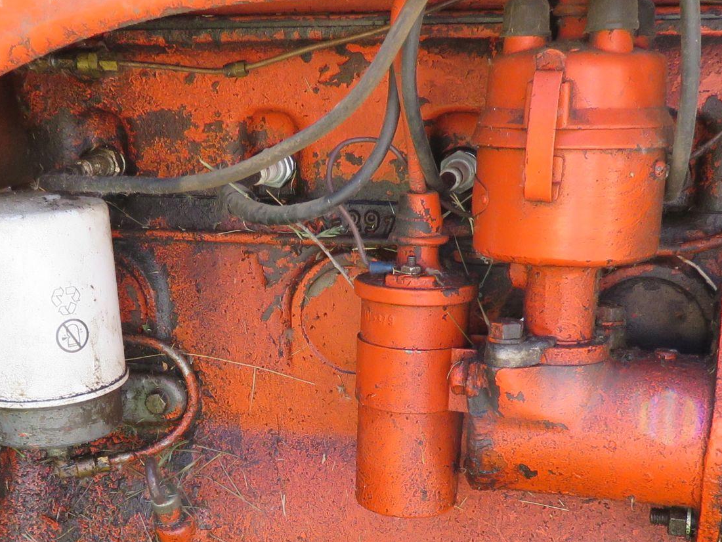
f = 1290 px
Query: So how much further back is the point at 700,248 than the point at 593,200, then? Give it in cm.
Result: Estimated 9.6 cm.
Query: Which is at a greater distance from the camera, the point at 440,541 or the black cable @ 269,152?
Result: The point at 440,541 is the farther one.
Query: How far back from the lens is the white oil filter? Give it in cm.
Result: About 71.2 cm from the camera.
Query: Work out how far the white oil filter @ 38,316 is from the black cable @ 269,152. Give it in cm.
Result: 16.0 cm
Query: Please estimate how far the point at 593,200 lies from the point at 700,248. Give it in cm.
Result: roughly 12.5 cm
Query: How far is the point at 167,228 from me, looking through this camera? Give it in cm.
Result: Depth: 81.2 cm.
